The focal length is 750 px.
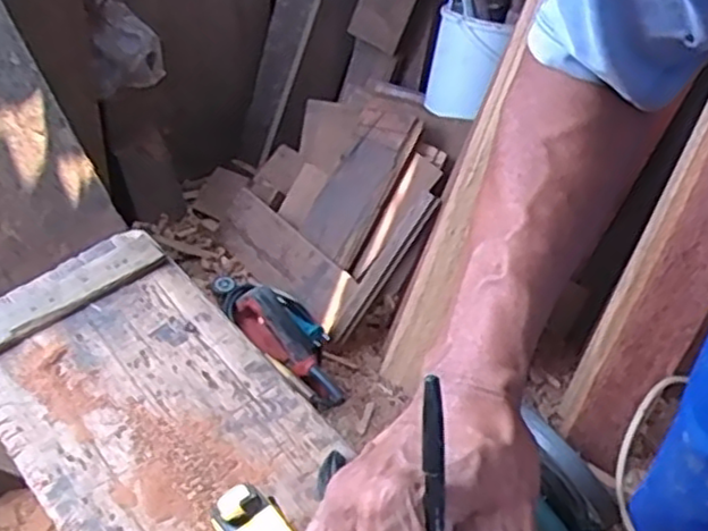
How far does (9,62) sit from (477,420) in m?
1.042

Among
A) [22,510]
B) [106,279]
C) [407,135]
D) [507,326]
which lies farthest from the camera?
[407,135]

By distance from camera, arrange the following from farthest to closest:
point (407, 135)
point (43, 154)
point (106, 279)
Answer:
point (407, 135), point (43, 154), point (106, 279)

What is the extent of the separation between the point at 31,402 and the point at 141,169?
3.361 feet

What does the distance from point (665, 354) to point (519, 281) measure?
0.771 meters

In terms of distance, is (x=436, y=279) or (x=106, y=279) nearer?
(x=106, y=279)

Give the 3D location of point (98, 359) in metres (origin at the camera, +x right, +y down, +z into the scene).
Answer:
(-0.199, 0.073, 0.585)

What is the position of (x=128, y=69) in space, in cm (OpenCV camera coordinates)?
(-41.1, -35.7, 137.6)

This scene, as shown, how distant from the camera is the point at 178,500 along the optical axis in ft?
1.662

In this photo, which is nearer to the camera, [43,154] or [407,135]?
[43,154]

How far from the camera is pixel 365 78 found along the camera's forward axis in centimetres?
156.4

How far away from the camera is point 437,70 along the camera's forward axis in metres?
1.375

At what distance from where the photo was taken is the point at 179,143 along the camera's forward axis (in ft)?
5.145

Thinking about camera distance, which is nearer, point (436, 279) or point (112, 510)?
point (112, 510)

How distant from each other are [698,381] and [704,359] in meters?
0.019

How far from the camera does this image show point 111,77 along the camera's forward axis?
1.378m

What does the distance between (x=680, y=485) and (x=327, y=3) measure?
121.2 cm

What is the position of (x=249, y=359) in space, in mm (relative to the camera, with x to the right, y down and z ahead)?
(-82, 73, 586)

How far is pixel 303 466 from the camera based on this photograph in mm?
527

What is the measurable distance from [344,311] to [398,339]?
114 mm

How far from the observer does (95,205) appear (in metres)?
1.187

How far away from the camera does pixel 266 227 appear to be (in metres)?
1.412

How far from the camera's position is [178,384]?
1.877 ft
